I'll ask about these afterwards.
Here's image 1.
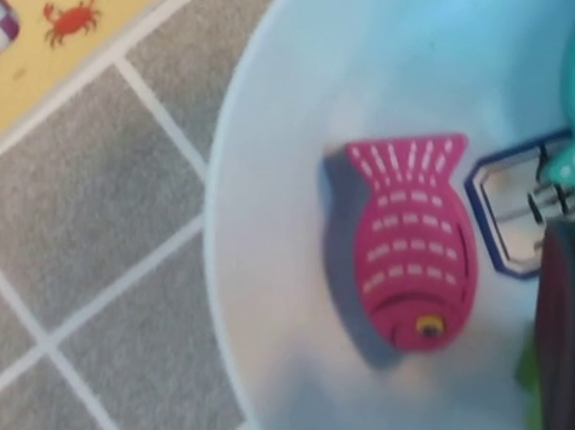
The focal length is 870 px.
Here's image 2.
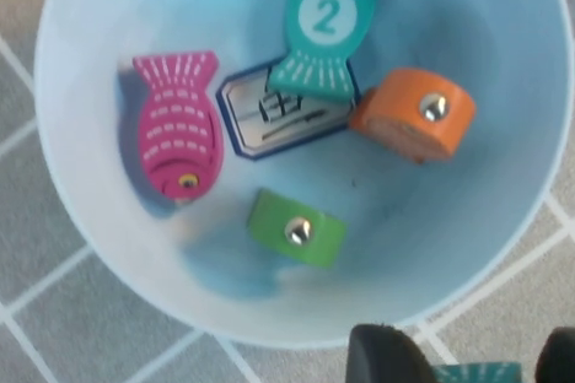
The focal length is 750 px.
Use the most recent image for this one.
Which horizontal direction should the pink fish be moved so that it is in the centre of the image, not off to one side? Right
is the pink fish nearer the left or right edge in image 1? Right
